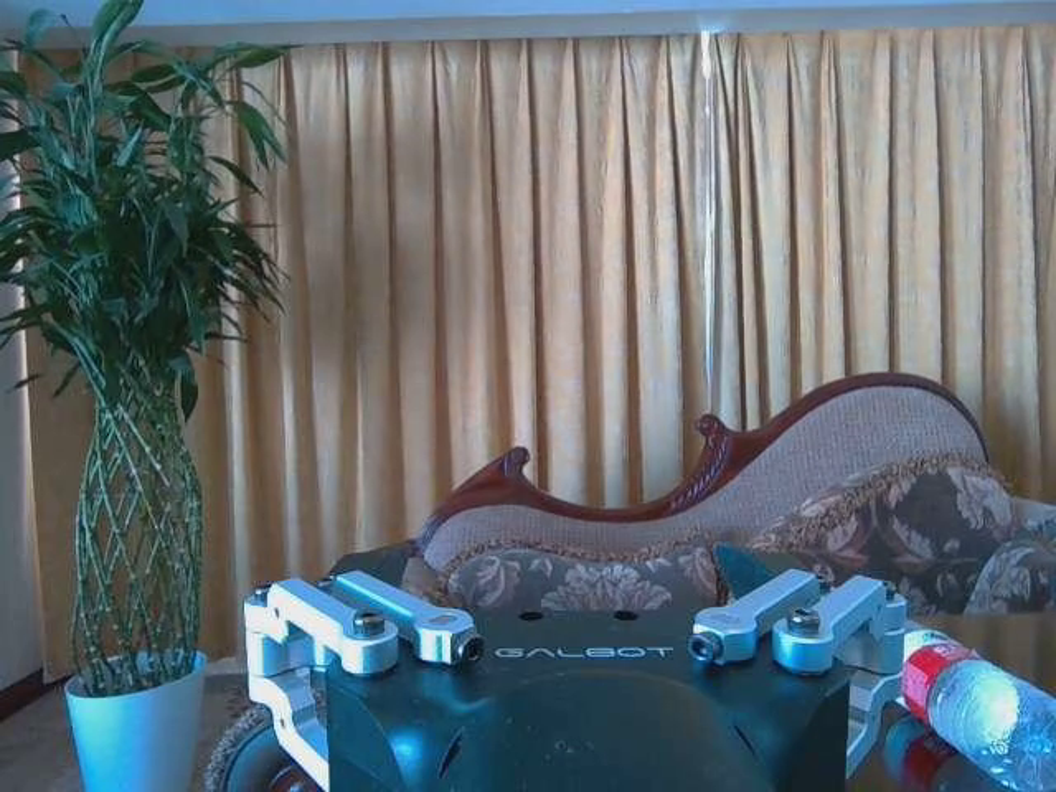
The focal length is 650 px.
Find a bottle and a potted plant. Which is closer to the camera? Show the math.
Bottle: pixel (980, 708), depth ≈ 41.1 cm
Potted plant: pixel (134, 264), depth ≈ 162.6 cm
Comparison: 41.1 < 162.6
Answer: bottle
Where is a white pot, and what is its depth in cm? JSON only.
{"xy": [134, 738], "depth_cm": 162.3}
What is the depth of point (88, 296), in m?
1.600
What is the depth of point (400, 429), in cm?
243.4
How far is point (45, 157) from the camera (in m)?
1.588
